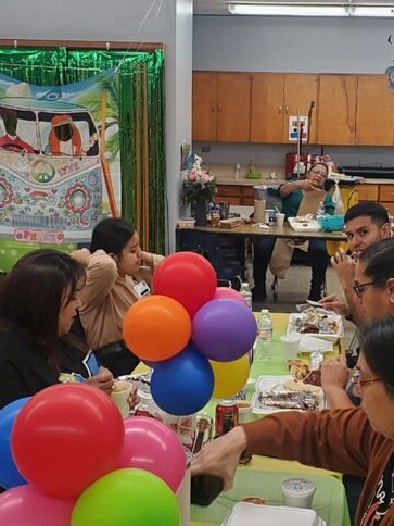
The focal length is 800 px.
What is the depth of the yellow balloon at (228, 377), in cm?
275.2
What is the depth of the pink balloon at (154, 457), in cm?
163.8
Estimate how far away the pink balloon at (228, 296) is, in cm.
290.4
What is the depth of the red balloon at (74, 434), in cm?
148.8
